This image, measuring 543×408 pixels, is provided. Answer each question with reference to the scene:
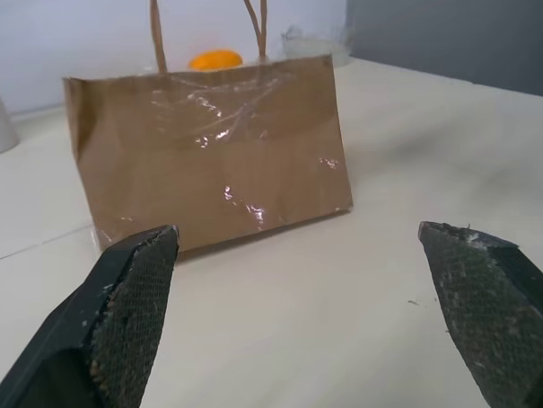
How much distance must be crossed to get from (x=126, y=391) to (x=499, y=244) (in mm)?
81

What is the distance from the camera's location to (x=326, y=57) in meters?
0.299

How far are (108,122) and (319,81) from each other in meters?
0.169

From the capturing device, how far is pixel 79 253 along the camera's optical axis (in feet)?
0.930

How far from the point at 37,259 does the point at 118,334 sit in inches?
10.61

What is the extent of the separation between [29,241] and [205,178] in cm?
16.7

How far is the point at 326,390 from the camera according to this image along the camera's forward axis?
0.175 metres

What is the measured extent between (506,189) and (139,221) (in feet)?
1.060

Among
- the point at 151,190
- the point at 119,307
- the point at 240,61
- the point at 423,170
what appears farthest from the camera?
the point at 240,61

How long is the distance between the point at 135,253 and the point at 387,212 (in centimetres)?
26.4

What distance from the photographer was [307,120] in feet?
0.974

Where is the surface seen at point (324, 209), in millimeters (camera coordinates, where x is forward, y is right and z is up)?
(298, 44, -5)

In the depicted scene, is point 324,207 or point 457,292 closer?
point 457,292

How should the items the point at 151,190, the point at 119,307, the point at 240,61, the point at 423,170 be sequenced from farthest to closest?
the point at 240,61, the point at 423,170, the point at 151,190, the point at 119,307

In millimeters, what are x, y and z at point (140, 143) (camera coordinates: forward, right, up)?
(248, -92, 43)

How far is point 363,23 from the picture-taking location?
0.828 m

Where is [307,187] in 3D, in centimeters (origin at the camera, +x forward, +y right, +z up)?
(29.4, 2.9, 1.4)

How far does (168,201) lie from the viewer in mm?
252

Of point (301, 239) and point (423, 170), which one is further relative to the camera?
point (423, 170)

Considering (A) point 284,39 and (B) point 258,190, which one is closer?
(B) point 258,190

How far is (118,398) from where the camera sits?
2.49 inches

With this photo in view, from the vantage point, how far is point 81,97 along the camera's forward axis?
22.8cm

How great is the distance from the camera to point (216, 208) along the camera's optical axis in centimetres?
26.8
